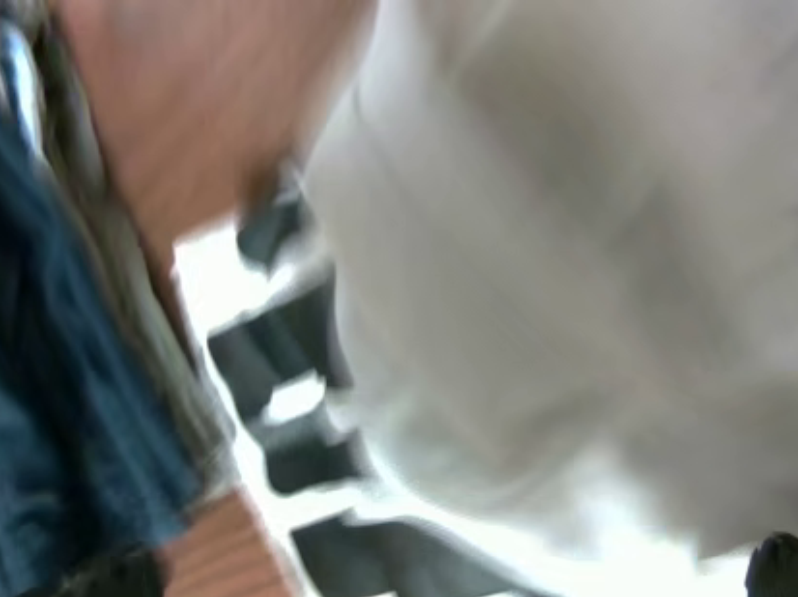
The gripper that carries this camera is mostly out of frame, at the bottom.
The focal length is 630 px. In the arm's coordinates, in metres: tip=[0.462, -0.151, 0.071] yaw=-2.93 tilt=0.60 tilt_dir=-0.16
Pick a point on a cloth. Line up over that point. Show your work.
Cloth: pixel (14, 470)
Spot straight below the gripper: (615, 420)
Error right in the image ≈ -0.188 m
Error up in the image ≈ -0.038 m
Image right, in the arm's axes = (cos(yaw), sin(yaw)) = (cos(-2.93), sin(-2.93)) = (-0.978, -0.210)
Image up, in the arm's axes = (-sin(yaw), cos(yaw)) = (0.210, -0.978)
Move = error right * image right + error up * image up = -0.188 * (-0.978, -0.210) + (-0.038) * (0.210, -0.978) = (0.176, 0.077) m
Target = tip + move = (0.462, -0.151) + (0.176, 0.077) = (0.638, -0.074) m
Length of the move = sqrt(0.176^2 + 0.077^2) = 0.192 m
Lined up before the move (within 0.02 m)? 0.192 >= 0.02, so no
